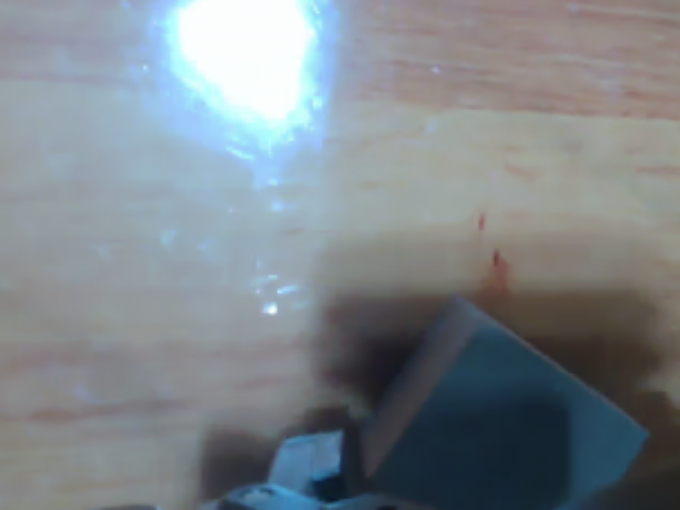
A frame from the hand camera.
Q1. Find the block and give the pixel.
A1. <493, 410>

